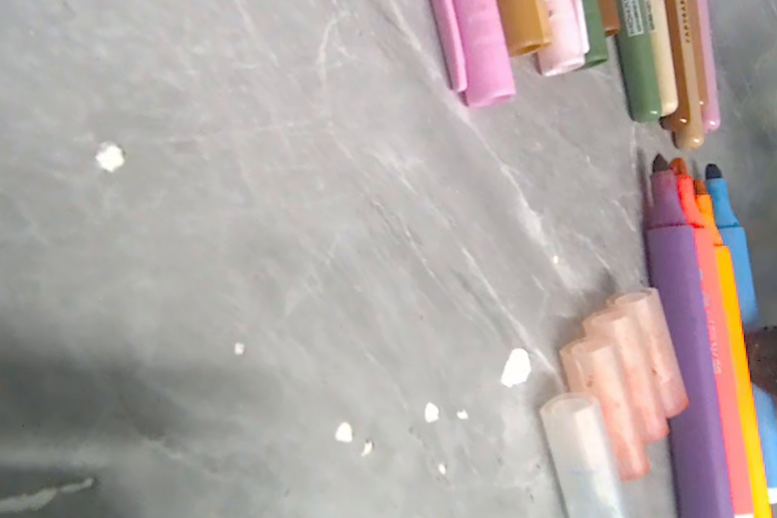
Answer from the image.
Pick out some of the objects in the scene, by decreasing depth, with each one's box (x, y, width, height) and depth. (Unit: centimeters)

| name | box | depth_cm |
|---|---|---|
| pink marker cap | [610, 289, 78, 129] | 20.7 |
| pink marker cap | [561, 336, 89, 144] | 18.7 |

